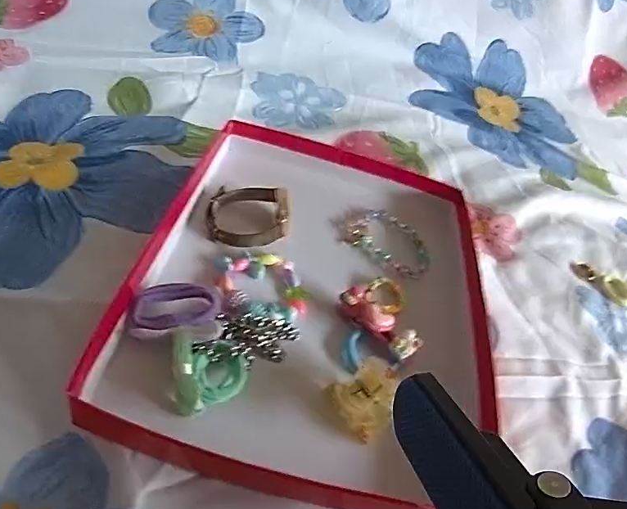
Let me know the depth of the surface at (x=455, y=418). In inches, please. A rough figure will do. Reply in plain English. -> The surface at (x=455, y=418) is at a depth of 4in.
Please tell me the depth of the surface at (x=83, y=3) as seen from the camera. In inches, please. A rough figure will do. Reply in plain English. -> The distance from the camera to the surface at (x=83, y=3) is 22in.
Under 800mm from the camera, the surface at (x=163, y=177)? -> Yep
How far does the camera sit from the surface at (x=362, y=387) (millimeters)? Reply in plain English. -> The surface at (x=362, y=387) lies at roughly 250mm from the camera.
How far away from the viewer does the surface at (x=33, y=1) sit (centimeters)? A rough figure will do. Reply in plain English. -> Seen from the camera, the surface at (x=33, y=1) lies at a depth of 54cm.
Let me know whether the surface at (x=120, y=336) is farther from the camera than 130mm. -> Yep
